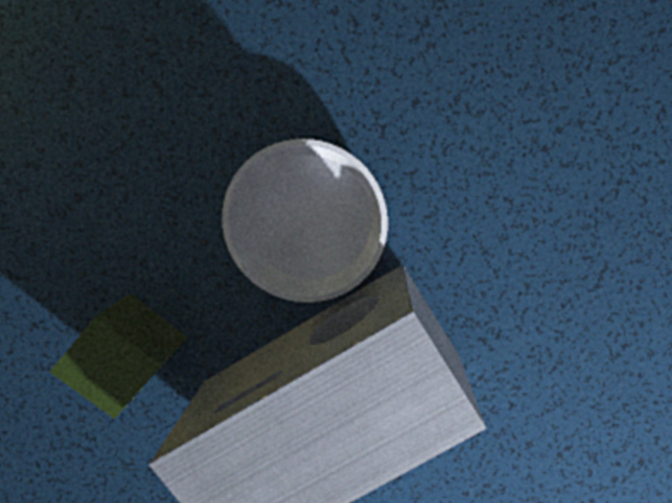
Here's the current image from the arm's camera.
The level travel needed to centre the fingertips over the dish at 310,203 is 2.8 in.
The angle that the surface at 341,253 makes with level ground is 0°.
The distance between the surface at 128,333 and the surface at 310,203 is 3.2 in.
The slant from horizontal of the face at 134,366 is 0°.
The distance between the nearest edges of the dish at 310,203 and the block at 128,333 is 1.6 in.
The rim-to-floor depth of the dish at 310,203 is 0.4 in.
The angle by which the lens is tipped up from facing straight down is 13°.
